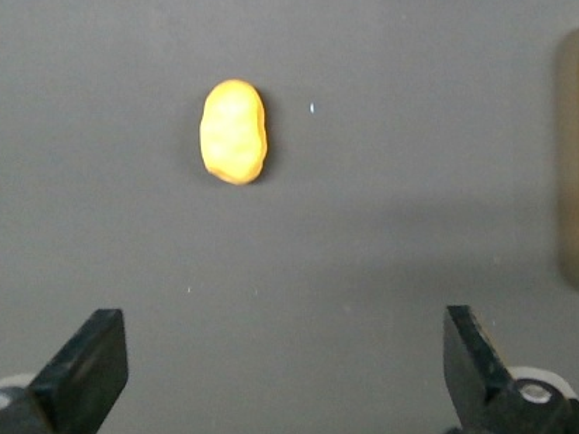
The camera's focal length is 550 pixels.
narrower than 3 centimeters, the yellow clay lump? no
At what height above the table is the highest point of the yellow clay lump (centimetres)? Its top is 4.5 centimeters up.
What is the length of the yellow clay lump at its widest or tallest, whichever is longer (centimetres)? It measures roughly 9.4 centimeters.
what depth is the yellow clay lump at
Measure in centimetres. Roughly 48.2 centimeters from the viewpoint.
